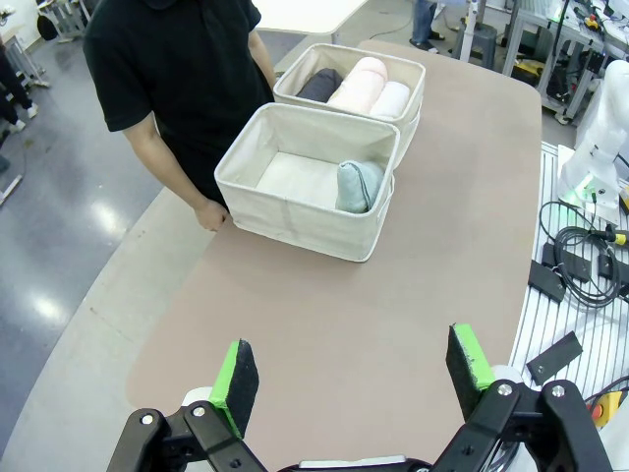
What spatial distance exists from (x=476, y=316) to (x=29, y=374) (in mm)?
2075

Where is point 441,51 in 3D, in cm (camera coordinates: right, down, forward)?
(104.9, -152.2, 248.8)

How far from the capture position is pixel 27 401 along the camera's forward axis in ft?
4.279

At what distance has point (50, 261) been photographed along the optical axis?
5.746 feet

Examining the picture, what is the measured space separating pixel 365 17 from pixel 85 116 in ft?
8.853

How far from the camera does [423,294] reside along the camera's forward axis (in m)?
0.595

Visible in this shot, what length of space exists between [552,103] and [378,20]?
70.94 inches

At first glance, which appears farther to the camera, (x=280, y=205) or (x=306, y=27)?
(x=306, y=27)

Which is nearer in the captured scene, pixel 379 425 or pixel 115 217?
pixel 379 425

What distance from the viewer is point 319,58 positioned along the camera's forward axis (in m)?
0.797

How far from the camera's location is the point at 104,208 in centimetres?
190.9

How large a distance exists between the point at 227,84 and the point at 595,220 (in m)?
1.025

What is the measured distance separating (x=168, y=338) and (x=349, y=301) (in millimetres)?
328

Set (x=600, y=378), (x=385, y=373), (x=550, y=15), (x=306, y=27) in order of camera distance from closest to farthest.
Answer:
(x=385, y=373) < (x=600, y=378) < (x=306, y=27) < (x=550, y=15)

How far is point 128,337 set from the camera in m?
1.482

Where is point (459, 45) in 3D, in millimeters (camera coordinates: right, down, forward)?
(1069, -1408, 2178)

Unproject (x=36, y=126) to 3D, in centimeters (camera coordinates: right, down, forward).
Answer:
(-261.5, -107.2, 254.0)

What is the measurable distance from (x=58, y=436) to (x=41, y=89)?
11.837 ft

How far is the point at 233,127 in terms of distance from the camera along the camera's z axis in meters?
0.808

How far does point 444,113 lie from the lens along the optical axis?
819 millimetres

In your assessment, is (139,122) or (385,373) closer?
(385,373)

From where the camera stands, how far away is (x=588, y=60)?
61.89 inches

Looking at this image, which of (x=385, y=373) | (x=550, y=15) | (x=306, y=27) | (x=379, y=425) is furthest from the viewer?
(x=550, y=15)
